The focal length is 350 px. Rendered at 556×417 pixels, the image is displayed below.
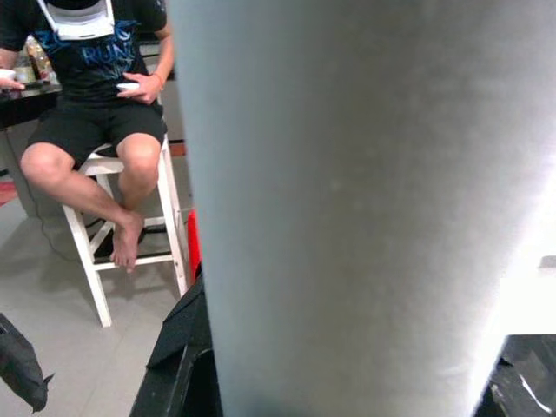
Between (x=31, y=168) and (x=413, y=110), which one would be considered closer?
(x=413, y=110)

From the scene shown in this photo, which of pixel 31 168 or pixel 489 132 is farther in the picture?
pixel 31 168

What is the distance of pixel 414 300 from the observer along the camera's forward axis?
5.0cm

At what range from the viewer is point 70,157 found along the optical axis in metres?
1.164

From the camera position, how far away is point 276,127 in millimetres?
41

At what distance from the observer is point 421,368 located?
55mm

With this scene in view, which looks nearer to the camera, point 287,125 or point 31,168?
point 287,125

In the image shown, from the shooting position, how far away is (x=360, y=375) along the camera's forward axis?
0.181 feet

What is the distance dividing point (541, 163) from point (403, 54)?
0.073 feet

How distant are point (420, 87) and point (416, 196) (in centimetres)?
1.4

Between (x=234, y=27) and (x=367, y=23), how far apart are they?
0.014 metres

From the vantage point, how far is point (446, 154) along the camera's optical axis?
0.042m

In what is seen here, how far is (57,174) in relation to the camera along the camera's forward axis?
1.110 meters

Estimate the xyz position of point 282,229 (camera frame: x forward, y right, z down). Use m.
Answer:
(0.050, 0.001, 0.004)

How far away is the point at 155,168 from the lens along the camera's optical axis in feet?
3.951

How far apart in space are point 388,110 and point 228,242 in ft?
0.095

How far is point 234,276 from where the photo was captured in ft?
0.181

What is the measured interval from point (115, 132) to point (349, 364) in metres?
1.357

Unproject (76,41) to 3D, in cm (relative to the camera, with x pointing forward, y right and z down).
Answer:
(112.3, -64.9, -52.6)

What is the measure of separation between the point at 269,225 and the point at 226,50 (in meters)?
0.023

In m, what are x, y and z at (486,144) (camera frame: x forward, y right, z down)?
(0.042, 0.025, -0.007)
